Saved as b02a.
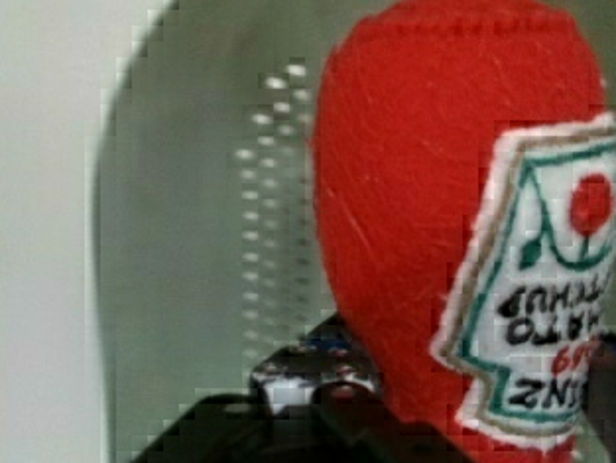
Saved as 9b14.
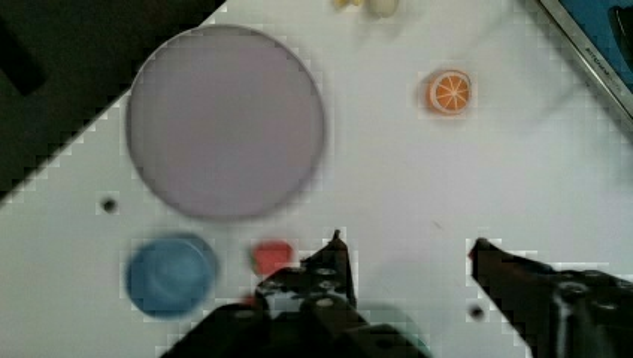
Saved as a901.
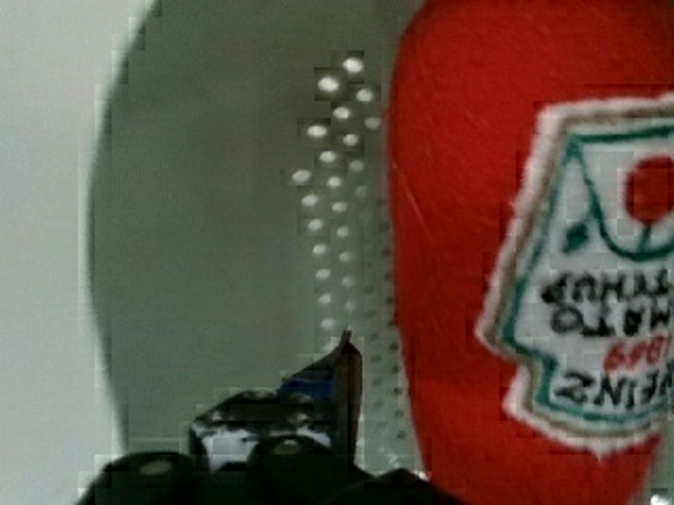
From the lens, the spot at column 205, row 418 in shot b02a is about 10.3 cm away.
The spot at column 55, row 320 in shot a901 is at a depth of 18.0 cm.
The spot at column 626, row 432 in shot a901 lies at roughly 14.0 cm from the camera.
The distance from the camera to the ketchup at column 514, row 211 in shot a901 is 12.7 cm.
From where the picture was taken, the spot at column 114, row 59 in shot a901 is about 16.0 cm away.
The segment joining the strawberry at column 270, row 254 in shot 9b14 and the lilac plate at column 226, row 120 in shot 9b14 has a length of 17.8 cm.
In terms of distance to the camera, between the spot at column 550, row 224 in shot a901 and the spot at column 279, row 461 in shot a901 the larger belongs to the spot at column 550, row 224 in shot a901.
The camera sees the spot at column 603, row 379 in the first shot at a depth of 13.3 cm.
